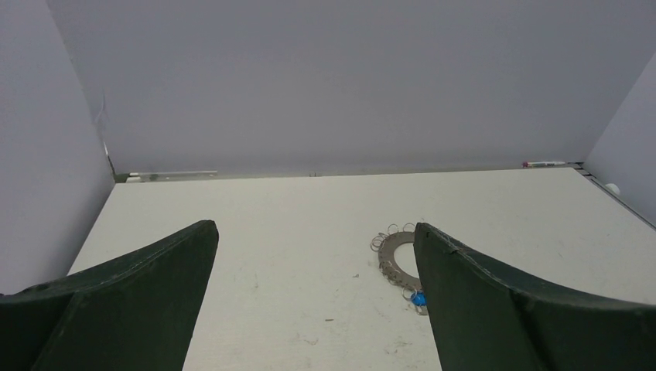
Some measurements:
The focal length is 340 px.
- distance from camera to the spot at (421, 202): 71 centimetres
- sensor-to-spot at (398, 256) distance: 59 centimetres
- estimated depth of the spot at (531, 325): 6 centimetres
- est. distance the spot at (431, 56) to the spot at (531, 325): 70 centimetres
